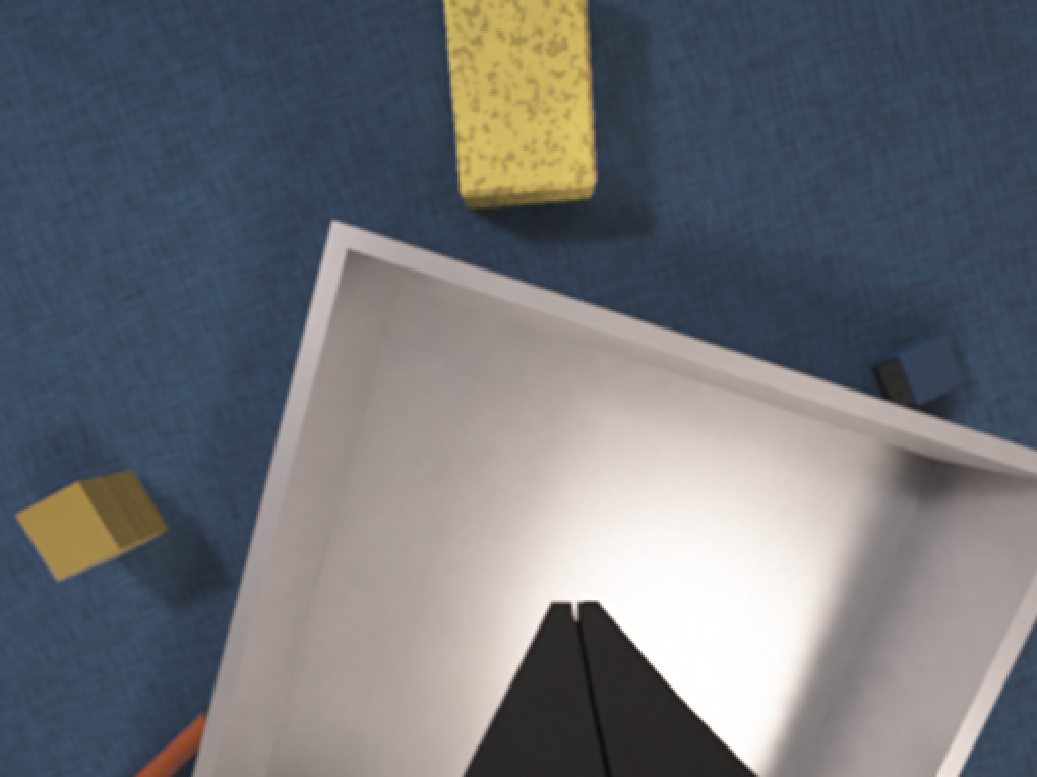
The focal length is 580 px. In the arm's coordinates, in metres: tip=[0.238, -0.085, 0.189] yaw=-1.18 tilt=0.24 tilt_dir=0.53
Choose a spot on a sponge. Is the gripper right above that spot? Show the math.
Sponge: pixel (521, 94)
Going straight down, the gripper lands at: (558, 491)
Gap right in the picture: about -0.014 m
Gap up in the picture: about 0.170 m
Picture right, in the arm's axes = (cos(yaw), sin(yaw)) = (cos(-1.18), sin(-1.18)) = (0.381, -0.925)
Picture up, in the arm's axes = (-sin(yaw), cos(yaw)) = (0.925, 0.381)
Move = gap right * picture right + gap up * picture up = -0.014 * (0.381, -0.925) + 0.170 * (0.925, 0.381) = (0.152, 0.078) m
Target = tip + move = (0.238, -0.085) + (0.152, 0.078) = (0.390, -0.007) m
Distance to move = sqrt(0.152^2 + 0.078^2) = 0.171 m
Lined up (within 0.02 m)? 0.171 >= 0.02, so no
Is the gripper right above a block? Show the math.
Block: pixel (92, 523)
Going straight down, the gripper lands at: (558, 491)
Gap right in the picture: about -0.213 m
Gap up in the picture: about -0.007 m
Picture right, in the arm's axes = (cos(yaw), sin(yaw)) = (cos(-1.18), sin(-1.18)) = (0.381, -0.925)
Picture up, in the arm's axes = (-sin(yaw), cos(yaw)) = (0.925, 0.381)
Move = gap right * picture right + gap up * picture up = -0.213 * (0.381, -0.925) + (-0.007) * (0.925, 0.381) = (-0.088, 0.194) m
Target = tip + move = (0.238, -0.085) + (-0.088, 0.194) = (0.150, 0.109) m
Distance to move = sqrt((-0.088)^2 + 0.194^2) = 0.213 m
Lined up (within 0.02 m)? 0.213 >= 0.02, so no
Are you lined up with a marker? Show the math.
Marker: pixel (161, 767)
Going straight down, the gripper lands at: (558, 491)
Gap right in the picture: about -0.211 m
Gap up in the picture: about -0.145 m
Picture right, in the arm's axes = (cos(yaw), sin(yaw)) = (cos(-1.18), sin(-1.18)) = (0.381, -0.925)
Picture up, in the arm's axes = (-sin(yaw), cos(yaw)) = (0.925, 0.381)
Move = gap right * picture right + gap up * picture up = -0.211 * (0.381, -0.925) + (-0.145) * (0.925, 0.381) = (-0.215, 0.140) m
Target = tip + move = (0.238, -0.085) + (-0.215, 0.140) = (0.023, 0.055) m
Distance to move = sqrt((-0.215)^2 + 0.140^2) = 0.257 m
Lined up (within 0.02 m)? 0.257 >= 0.02, so no
